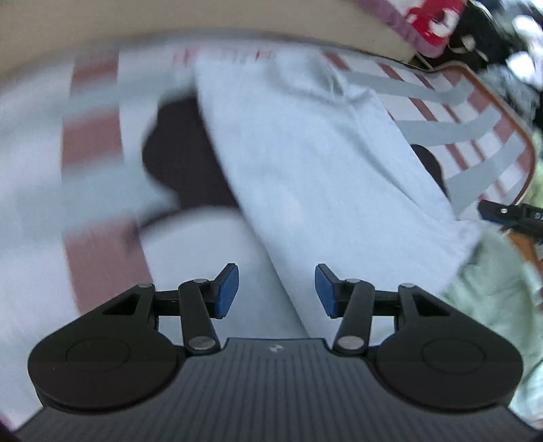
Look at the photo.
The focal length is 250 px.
is the pale grey garment near [319, 163] closer than 30 cm to the camera
Yes.

whats closer to the camera the surface at [273, 264] or the surface at [463, 117]
The surface at [273, 264].

I'm trying to figure out if the surface at [388, 276] or the surface at [158, 55] is closer to the camera. Which?
The surface at [388, 276].

What is the distance between the camera and the surface at [95, 358]?
4.6 cm.

From the surface at [246, 248], how far is the pale grey garment near [319, 163]?
11.6 cm.

